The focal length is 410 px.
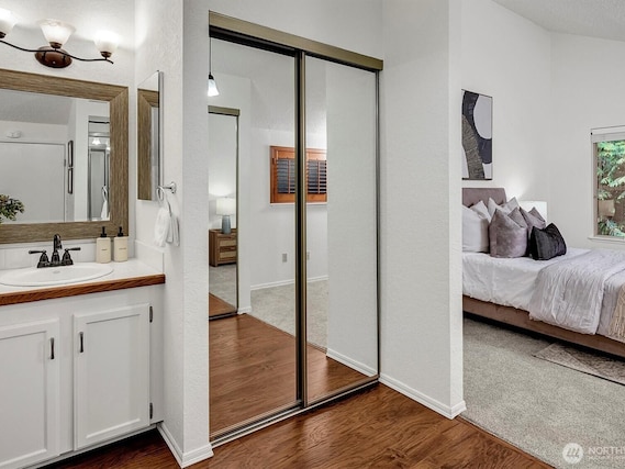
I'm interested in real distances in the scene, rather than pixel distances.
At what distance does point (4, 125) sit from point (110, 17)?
867mm

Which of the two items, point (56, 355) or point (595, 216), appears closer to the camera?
point (56, 355)

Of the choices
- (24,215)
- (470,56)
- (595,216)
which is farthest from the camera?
(595,216)

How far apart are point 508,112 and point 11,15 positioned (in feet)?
16.3

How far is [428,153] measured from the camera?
2.31 metres

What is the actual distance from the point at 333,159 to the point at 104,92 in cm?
139

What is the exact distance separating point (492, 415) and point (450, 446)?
0.42m

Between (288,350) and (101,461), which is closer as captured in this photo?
(101,461)

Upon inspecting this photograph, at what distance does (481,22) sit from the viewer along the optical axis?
469cm

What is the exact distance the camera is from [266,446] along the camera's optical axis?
79.0 inches

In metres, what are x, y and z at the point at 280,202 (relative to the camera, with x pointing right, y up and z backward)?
(-0.18, 0.18, -2.30)

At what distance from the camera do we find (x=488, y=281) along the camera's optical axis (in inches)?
144

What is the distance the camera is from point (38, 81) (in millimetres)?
2160

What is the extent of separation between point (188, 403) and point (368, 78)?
6.95 ft

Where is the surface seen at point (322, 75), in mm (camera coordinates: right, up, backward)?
(58, 930, -2371)

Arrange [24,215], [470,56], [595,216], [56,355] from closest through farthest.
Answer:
1. [56,355]
2. [24,215]
3. [470,56]
4. [595,216]

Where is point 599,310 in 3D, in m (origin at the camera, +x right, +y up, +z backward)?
(2.07, -0.55, -2.93)

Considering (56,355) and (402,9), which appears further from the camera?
(402,9)

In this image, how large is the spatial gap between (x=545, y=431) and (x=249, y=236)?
6.13 feet

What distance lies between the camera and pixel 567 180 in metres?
5.58

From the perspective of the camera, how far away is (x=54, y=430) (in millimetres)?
1796

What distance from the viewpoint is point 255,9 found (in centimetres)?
203

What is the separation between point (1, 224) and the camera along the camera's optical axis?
2100mm
